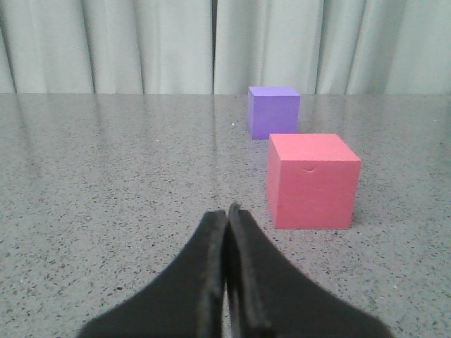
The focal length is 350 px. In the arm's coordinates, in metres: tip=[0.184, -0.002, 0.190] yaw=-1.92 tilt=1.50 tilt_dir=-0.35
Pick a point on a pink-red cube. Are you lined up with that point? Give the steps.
Pink-red cube: at (311, 180)
Spot straight below the gripper: below the picture
Error right in the picture ≈ 0.068 m
Error up in the picture ≈ 0.137 m
Picture right, in the arm's axes = (cos(yaw), sin(yaw)) = (cos(-1.92), sin(-1.92)) = (-0.342, -0.940)
Picture up, in the arm's axes = (-sin(yaw), cos(yaw)) = (0.940, -0.342)
Move = error right × picture right + error up × picture up = 0.068 × (-0.342, -0.940) + 0.137 × (0.940, -0.342) = (0.106, -0.111) m
Target = tip + move = (0.184, -0.002) + (0.106, -0.111) = (0.290, -0.113) m
Length of the move = √(0.106² + (-0.111)²) = 0.153 m
Lined up (within 0.02 m)? 0.153 ≥ 0.02, so no
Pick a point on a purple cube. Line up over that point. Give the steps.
Purple cube: at (274, 111)
Spot straight below the gripper: below the picture
Error right in the picture ≈ 0.070 m
Error up in the picture ≈ 0.340 m
Picture right, in the arm's axes = (cos(yaw), sin(yaw)) = (cos(-1.92), sin(-1.92)) = (-0.342, -0.940)
Picture up, in the arm's axes = (-sin(yaw), cos(yaw)) = (0.940, -0.342)
Move = error right × picture right + error up × picture up = 0.070 × (-0.342, -0.940) + 0.340 × (0.940, -0.342) = (0.296, -0.182) m
Target = tip + move = (0.184, -0.002) + (0.296, -0.182) = (0.480, -0.184) m
Length of the move = √(0.296² + (-0.182)²) = 0.347 m
Lined up before moving (within 0.02 m)? 0.347 ≥ 0.02, so no
